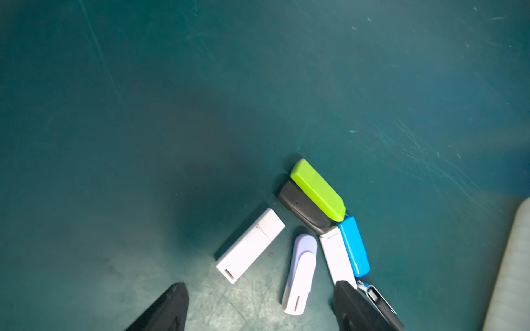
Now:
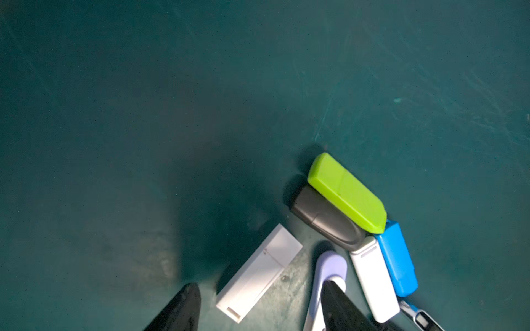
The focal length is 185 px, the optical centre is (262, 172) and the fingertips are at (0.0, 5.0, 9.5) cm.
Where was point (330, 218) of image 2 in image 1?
[305, 206]
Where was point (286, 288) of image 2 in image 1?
[270, 262]
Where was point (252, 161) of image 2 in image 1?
[252, 159]
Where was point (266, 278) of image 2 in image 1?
[257, 249]
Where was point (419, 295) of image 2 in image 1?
[371, 279]
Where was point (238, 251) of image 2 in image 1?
[236, 226]
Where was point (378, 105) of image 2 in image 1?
[339, 133]
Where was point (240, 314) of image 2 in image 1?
[234, 276]
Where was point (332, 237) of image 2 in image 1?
[306, 220]
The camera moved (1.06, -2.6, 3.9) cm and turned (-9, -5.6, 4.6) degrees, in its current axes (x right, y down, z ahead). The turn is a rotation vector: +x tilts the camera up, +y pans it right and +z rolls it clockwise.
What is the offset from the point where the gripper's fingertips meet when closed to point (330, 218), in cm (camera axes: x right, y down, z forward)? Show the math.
Match in image 1: (305, 206)
Lens distortion: small
Corrected for the turn = (305, 206) rotated by (9, 5.6, -4.6) degrees = (325, 173)
Disparity in y = 173 - 218 = -45 px
Pixels from centre = 173 - 172 = 1 px
Depth = (focal length * move down - pixels from centre * move ahead) / disparity = (185 * (-2.6) - 1 * 3.9) / (-45) = (-481 - 3.9) / (-45) = -484.9 / (-45) = 10.8 cm
Right of the camera ~ 3.9 cm
Down from the camera ~ 2.5 cm
From the fingertips = (right, down, depth) - fingertips = (3.9, 2.5, 10.8) - (0.0, 5.0, 9.5) = (3.9, -2.5, 1.3) cm
Is that point where the fingertips would close? no
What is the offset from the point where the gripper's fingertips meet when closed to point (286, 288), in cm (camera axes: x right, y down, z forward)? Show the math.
Match in image 1: (270, 262)
Lens distortion: small
Corrected for the turn = (270, 262) rotated by (9, 5.6, -4.6) degrees = (293, 228)
Disparity in y = 228 - 288 = -60 px
Pixels from centre = 228 - 172 = 56 px
Depth = (focal length * move down - pixels from centre * move ahead) / disparity = (185 * (-2.6) - 56 * 3.9) / (-60) = (-481 - 218.4) / (-60) = -699.4 / (-60) = 11.7 cm
Right of the camera ~ 1.5 cm
Down from the camera ~ 6.9 cm
From the fingertips = (right, down, depth) - fingertips = (1.5, 6.9, 11.7) - (0.0, 5.0, 9.5) = (1.5, 1.9, 2.2) cm
Is that point where the fingertips would close? no
